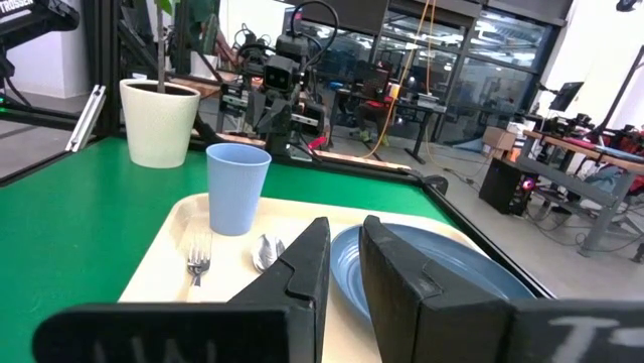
the surface at (577,285) range from camera: 7.4 feet
the surface at (459,134) range from camera: 17.7 feet
the surface at (561,108) range from camera: 11.8 feet
the surface at (307,185) range from camera: 2.2 feet
the surface at (399,101) range from camera: 14.3 feet
the surface at (160,73) range from camera: 1.9 feet
the surface at (61,100) range from camera: 11.9 feet
